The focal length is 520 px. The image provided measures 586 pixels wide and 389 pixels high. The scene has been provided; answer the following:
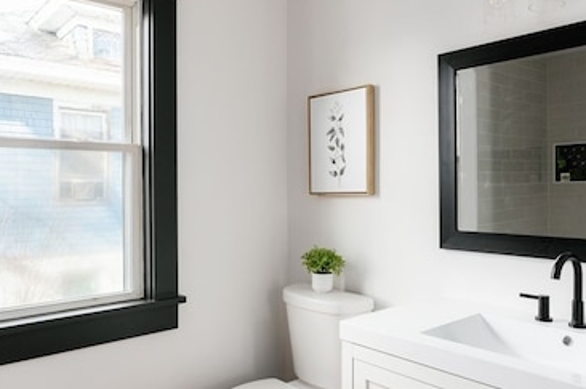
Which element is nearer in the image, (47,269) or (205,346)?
(47,269)

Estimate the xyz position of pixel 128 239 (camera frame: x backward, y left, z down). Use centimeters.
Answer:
(-221, 69, 19)

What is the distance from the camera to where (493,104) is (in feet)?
6.09

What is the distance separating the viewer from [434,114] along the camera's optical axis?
2021 millimetres

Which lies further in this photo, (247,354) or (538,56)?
(247,354)

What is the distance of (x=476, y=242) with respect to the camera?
1873 mm

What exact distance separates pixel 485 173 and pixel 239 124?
1.16 meters

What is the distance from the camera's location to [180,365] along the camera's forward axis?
2289 mm

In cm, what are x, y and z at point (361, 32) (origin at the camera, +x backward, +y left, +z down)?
(-230, -30, -71)

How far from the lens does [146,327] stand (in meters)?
2.16

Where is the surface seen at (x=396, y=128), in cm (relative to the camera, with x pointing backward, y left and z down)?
(-216, -43, -27)

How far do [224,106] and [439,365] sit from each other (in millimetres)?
1532

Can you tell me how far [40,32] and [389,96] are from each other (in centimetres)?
139

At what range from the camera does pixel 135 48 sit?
7.27 feet

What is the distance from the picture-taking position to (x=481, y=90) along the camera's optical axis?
1.88 m

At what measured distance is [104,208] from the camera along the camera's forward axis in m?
2.15

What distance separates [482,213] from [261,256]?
3.69 feet

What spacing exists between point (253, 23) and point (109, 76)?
0.76 meters

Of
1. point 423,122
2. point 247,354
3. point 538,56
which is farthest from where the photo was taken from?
point 247,354

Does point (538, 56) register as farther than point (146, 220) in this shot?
No

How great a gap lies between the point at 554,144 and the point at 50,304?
1.88 meters

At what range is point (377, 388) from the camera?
1.60 metres

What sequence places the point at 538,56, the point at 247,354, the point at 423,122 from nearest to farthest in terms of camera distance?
the point at 538,56 < the point at 423,122 < the point at 247,354
